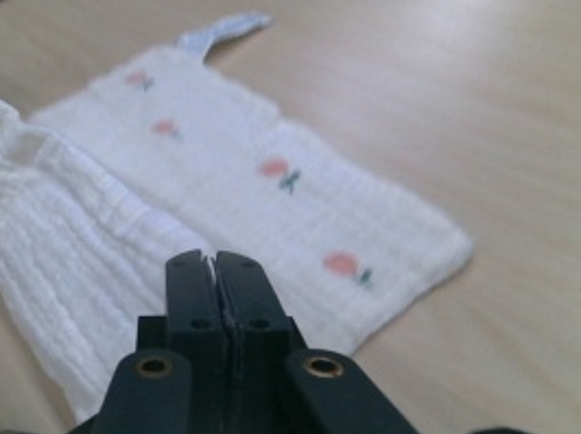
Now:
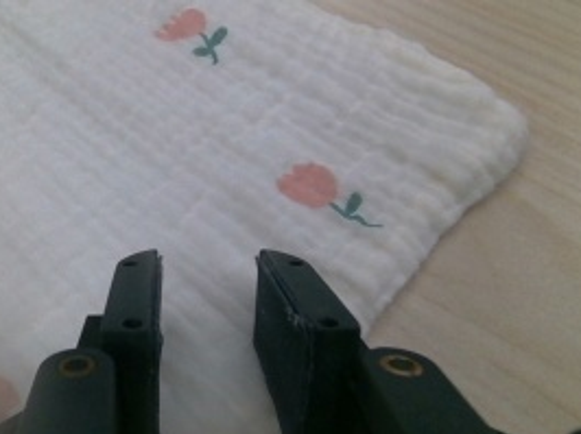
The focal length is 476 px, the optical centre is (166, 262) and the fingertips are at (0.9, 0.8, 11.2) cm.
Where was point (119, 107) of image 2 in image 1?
[232, 210]
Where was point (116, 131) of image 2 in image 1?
[229, 224]
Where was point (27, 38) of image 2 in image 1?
[179, 165]
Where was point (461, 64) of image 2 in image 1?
[438, 209]
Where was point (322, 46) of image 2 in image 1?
[357, 189]
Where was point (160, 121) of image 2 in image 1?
[256, 221]
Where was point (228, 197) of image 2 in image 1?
[291, 266]
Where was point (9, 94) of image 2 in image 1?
[163, 199]
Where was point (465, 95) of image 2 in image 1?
[437, 226]
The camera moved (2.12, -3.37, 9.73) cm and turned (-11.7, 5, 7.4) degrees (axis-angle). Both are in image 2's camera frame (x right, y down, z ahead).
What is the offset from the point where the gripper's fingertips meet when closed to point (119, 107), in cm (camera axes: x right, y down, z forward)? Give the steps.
Match in image 1: (232, 210)
Lens distortion: small
With the camera's turn undone = (232, 210) rotated by (11.7, -5, -7.4) degrees = (178, 103)
Parallax in x = 178 − 119 = 59 px
Pixels from centre = 178 − 166 = 12 px
Depth = (focal length × move right − pixels from centre × move ahead) ÷ parallax = (476 × 2.12 − 12 × 9.73) ÷ 59 = (1009.12 − 116.76) ÷ 59 = 892.36 ÷ 59 = 15.1 cm
Right of the camera = (x − centre x) × depth ÷ focal length = (119 − 166) × 15.1 ÷ 476 = -1.5 cm
Down from the camera = (y − centre y) × depth ÷ focal length = (107 − 262) × 15.1 ÷ 476 = -4.9 cm
Offset = (right, down, depth) − fingertips = (-1.5, -4.9, 15.1) − (0.9, 0.8, 11.2) = (-2.4, -5.7, 3.9) cm
Would closing now pinch that exact spot? no
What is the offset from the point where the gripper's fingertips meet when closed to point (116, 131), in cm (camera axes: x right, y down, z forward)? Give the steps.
Match in image 1: (229, 224)
Lens distortion: small
With the camera's turn undone = (229, 224) rotated by (11.7, -5, -7.4) degrees = (177, 119)
Parallax in x = 177 − 116 = 61 px
Pixels from centre = 177 − 166 = 11 px
Depth = (focal length × move right − pixels from centre × move ahead) ÷ parallax = (476 × 2.12 − 11 × 9.73) ÷ 61 = (1009.12 − 107.03) ÷ 61 = 902.09 ÷ 61 = 14.8 cm
Right of the camera = (x − centre x) × depth ÷ focal length = (116 − 166) × 14.8 ÷ 476 = -1.6 cm
Down from the camera = (y − centre y) × depth ÷ focal length = (131 − 262) × 14.8 ÷ 476 = -4.1 cm
Offset = (right, down, depth) − fingertips = (-1.6, -4.1, 14.8) − (0.9, 0.8, 11.2) = (-2.5, -4.9, 3.6) cm
Would closing now pinch that exact spot? no
